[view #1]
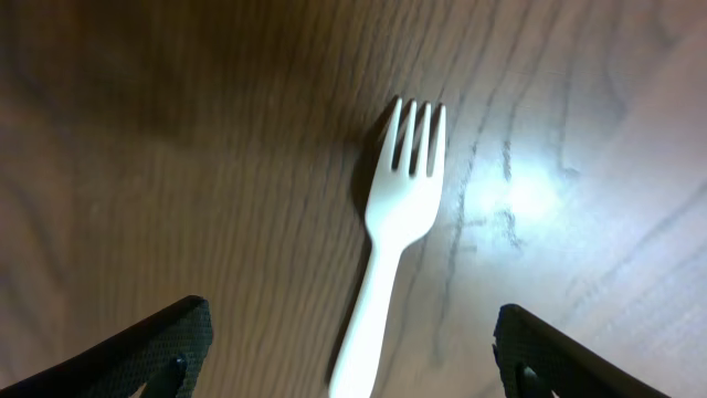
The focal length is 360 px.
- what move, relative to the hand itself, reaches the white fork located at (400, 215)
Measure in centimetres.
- 1.8 cm right, 1.2 cm up and 4.3 cm forward
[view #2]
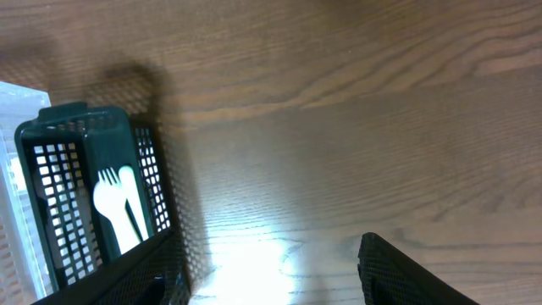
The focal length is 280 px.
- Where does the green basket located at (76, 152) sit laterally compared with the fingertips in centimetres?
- 25.6 cm left
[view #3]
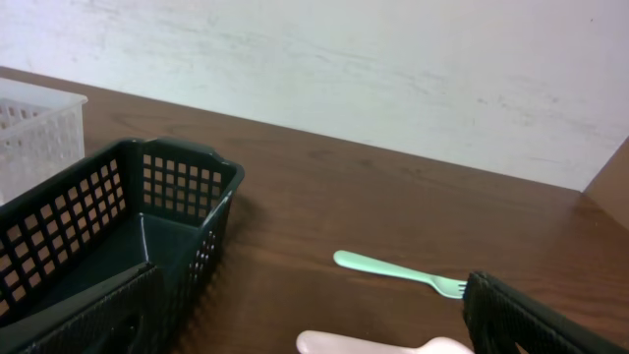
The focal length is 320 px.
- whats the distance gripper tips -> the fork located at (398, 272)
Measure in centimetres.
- 27.5 cm
